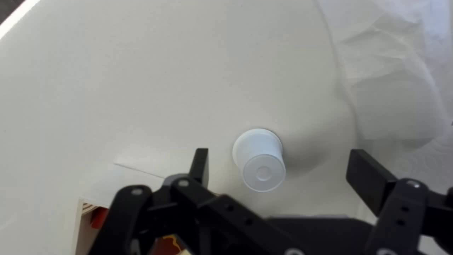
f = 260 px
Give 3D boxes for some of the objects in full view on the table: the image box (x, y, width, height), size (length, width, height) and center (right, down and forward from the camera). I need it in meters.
white plastic cup: [233, 129, 53, 63], [0.042, 0.038, 0.050], [0.028, 0.027, 0.236] m

